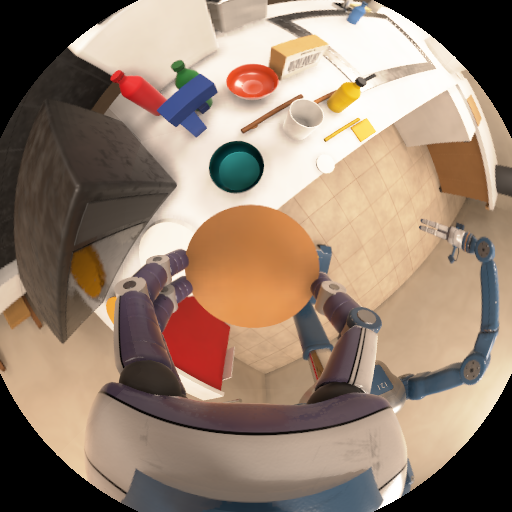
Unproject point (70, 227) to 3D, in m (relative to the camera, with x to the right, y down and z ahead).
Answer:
(-0.293, -0.045, 0.149)

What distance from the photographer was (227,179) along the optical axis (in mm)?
452

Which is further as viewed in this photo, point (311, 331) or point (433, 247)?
point (433, 247)

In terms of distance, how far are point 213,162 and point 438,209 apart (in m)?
2.79

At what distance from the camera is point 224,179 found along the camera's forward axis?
452 millimetres

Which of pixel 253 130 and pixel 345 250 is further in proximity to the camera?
pixel 345 250

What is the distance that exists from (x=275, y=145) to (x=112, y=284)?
875 mm

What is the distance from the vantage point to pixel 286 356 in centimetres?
204.6

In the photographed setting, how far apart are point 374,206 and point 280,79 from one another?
1482 millimetres

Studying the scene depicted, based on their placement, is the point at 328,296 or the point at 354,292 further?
the point at 354,292

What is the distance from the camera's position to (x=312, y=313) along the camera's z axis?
3.390 ft

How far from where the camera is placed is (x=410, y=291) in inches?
58.98

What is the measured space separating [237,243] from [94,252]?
0.40 meters

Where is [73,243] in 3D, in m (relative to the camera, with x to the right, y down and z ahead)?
(-0.329, -0.023, 0.177)

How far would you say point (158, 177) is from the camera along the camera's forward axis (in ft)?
1.17

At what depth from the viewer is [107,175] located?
18.4 centimetres

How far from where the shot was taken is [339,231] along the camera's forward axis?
1.43 metres

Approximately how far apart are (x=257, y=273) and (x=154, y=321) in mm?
77

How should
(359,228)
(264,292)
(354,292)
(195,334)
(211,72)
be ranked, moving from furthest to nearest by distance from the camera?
(354,292) > (359,228) > (195,334) > (211,72) > (264,292)

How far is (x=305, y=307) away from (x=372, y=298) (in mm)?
1287

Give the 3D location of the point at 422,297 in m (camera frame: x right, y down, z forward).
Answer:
(2.008, 0.501, 1.297)

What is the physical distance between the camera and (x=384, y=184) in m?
1.24

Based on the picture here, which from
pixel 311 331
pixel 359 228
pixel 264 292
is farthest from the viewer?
pixel 359 228
